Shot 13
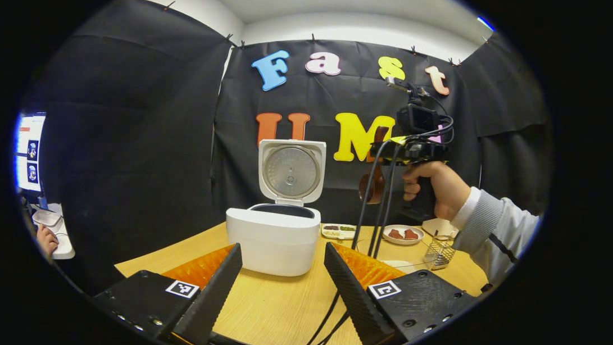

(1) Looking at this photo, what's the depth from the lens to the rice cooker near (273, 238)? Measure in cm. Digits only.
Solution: 34.1
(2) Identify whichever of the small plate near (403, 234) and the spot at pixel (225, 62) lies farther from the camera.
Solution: spot at pixel (225, 62)
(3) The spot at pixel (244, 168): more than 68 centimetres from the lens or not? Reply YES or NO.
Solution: YES
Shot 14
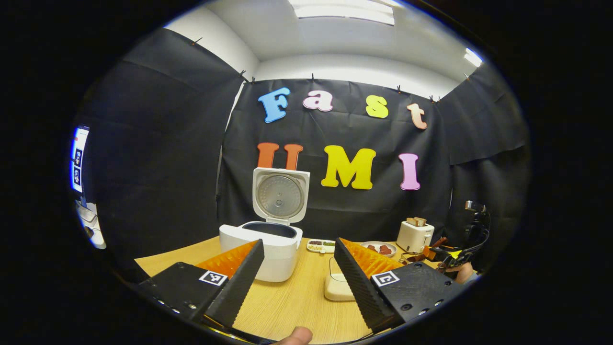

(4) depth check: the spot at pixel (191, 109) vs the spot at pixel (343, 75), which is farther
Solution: spot at pixel (343, 75)
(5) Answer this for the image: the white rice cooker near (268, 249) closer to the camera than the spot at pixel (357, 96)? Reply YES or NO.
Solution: YES
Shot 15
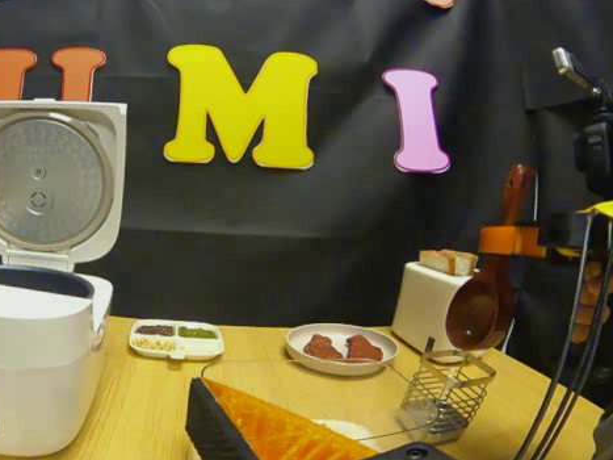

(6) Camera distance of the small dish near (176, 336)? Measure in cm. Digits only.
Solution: 64.5
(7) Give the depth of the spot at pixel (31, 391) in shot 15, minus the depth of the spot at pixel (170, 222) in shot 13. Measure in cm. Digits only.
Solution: -47.4
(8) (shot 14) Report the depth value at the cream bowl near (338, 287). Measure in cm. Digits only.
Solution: 29.2
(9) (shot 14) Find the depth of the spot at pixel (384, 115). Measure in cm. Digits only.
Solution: 95.3
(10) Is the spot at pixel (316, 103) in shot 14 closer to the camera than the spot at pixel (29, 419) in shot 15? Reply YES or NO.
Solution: NO
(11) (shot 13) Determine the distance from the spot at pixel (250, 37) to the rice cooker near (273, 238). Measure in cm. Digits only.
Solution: 164.0
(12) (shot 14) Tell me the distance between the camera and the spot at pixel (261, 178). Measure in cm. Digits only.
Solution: 57.6
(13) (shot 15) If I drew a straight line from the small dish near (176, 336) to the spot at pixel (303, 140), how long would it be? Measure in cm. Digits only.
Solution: 55.9
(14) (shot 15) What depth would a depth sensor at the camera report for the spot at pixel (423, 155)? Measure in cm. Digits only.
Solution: 99.8
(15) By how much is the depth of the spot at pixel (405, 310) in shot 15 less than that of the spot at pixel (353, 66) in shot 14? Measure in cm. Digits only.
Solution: 38.2
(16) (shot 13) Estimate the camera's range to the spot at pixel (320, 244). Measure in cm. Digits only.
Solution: 59.5
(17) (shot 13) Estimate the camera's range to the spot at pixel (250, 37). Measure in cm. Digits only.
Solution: 103.6
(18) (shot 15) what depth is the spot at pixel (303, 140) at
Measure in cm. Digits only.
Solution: 94.7
